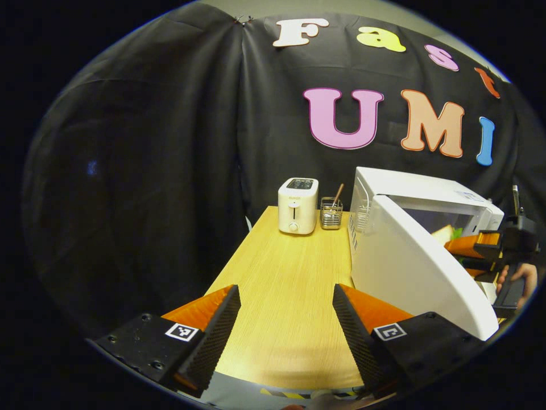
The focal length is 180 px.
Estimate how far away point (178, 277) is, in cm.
49.3
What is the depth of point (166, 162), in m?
0.42
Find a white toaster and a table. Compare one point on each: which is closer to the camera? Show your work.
White toaster: pixel (297, 213), depth ≈ 55.3 cm
Table: pixel (288, 273), depth ≈ 42.3 cm
Comparison: 42.3 < 55.3
Closer to the camera: table
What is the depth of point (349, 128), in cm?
62.1
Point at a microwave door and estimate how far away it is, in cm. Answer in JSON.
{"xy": [418, 268], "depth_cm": 16.5}
